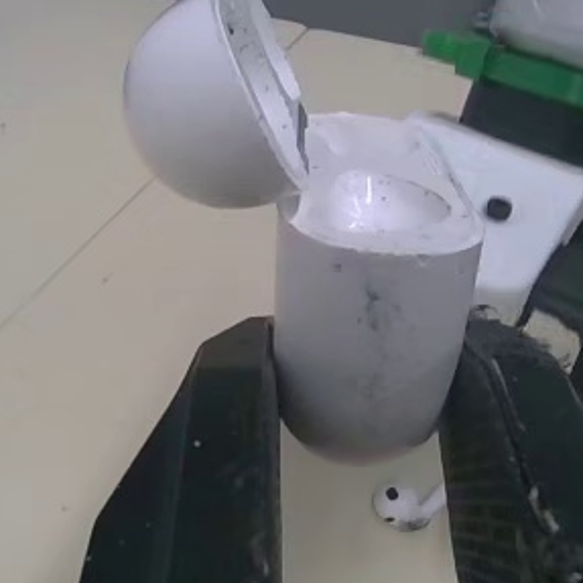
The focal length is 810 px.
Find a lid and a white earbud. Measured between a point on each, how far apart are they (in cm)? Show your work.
Lid: pixel (214, 94), depth: about 7.5 cm
White earbud: pixel (417, 516), depth: about 22.5 cm
Difference in the image plane: about 9.5 cm
Depth difference = 22.5 - 7.5 = 15.0 cm
Total distance = sqrt(difference in the image plane^2 + depth difference^2) = sqrt(9.5^2 + 15.0^2) = 17.8 cm
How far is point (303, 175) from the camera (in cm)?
8.0
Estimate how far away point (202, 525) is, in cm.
6.3
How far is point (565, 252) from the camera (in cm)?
18.2
